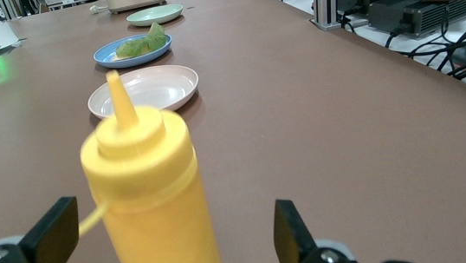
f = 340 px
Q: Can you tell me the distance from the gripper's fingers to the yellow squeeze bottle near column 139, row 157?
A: 3.1 cm
